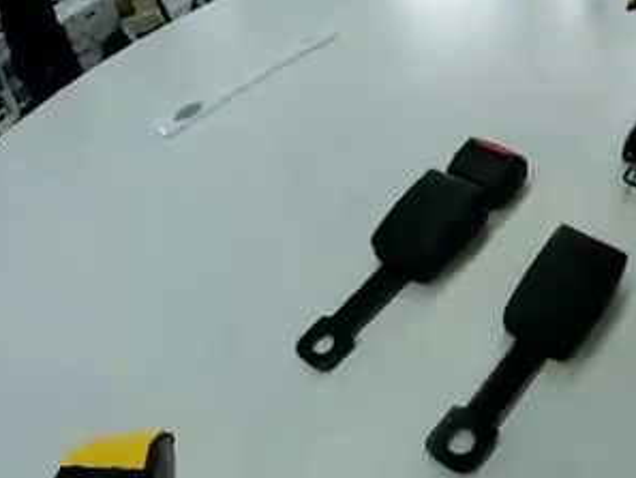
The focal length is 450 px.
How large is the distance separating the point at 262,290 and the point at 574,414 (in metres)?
0.21

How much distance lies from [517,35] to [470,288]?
1.338 feet

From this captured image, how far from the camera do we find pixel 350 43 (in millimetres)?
565

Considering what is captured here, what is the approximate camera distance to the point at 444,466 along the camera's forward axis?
0.20m

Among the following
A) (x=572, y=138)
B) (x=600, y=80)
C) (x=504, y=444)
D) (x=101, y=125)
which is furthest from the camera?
(x=101, y=125)

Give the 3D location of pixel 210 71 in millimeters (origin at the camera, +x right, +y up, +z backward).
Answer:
(-160, 229, -600)

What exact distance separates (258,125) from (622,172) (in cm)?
34.8

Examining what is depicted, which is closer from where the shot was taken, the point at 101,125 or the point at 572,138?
the point at 572,138

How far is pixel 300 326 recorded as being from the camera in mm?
277

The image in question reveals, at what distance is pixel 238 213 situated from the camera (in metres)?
0.36

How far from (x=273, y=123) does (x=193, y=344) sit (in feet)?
0.83

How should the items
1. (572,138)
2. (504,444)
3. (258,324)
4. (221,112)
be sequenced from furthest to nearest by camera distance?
(221,112) → (572,138) → (258,324) → (504,444)

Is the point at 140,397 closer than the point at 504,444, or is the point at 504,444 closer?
the point at 504,444

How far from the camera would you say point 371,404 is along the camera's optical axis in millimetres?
231

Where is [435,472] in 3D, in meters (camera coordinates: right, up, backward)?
(0.052, -0.115, -0.196)

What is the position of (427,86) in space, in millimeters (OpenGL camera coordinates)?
(109, 158, -441)

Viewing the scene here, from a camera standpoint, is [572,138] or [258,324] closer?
[258,324]

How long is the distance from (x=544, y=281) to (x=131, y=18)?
237.7 centimetres

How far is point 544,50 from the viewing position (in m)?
0.46

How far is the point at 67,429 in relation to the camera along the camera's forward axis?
0.26 meters

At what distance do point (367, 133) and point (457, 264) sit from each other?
0.17m

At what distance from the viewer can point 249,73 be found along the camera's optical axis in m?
0.56

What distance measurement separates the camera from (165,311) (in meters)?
0.31
